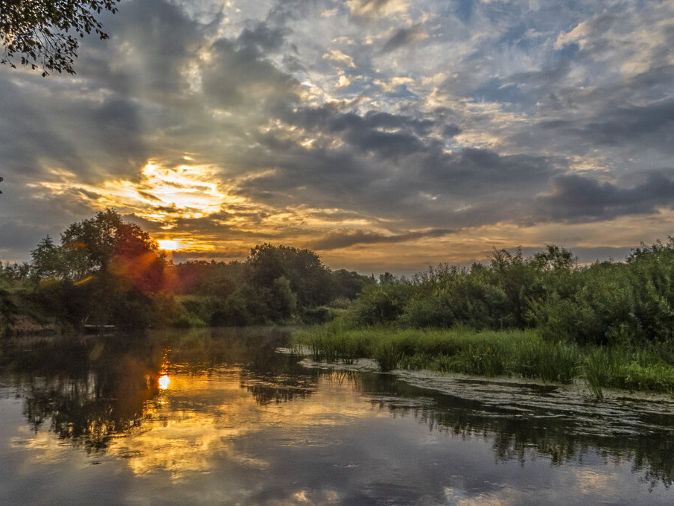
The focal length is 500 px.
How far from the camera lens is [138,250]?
51.6m

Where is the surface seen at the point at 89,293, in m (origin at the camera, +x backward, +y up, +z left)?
(-44.36, -3.51, 21.62)

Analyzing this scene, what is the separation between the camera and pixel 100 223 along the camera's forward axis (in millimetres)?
48992

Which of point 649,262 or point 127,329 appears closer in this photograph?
point 649,262

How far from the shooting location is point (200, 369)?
18731mm

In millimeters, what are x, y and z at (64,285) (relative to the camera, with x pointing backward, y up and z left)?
(-42771, -2751, 22968)

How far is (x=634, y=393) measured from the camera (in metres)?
11.6

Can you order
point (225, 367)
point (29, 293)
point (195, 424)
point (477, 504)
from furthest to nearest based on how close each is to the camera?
point (29, 293) > point (225, 367) > point (195, 424) > point (477, 504)

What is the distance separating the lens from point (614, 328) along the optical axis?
14.8 m

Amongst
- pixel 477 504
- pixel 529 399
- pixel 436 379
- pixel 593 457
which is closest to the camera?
pixel 477 504

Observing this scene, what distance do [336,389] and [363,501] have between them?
7984mm

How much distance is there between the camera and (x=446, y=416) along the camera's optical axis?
1017 centimetres

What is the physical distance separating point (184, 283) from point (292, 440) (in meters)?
70.8

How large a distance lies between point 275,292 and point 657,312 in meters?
61.4

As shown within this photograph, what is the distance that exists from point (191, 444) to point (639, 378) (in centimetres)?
1017

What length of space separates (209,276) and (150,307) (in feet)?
60.1

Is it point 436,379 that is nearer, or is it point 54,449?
point 54,449

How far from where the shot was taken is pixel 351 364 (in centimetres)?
1902

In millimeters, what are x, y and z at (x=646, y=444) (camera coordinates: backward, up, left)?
(-7856, -2978, -4810)

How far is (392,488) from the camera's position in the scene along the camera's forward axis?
6261 mm

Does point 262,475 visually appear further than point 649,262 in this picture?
No

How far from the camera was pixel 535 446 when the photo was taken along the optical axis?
26.1ft

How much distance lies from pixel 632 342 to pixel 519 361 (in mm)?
3305
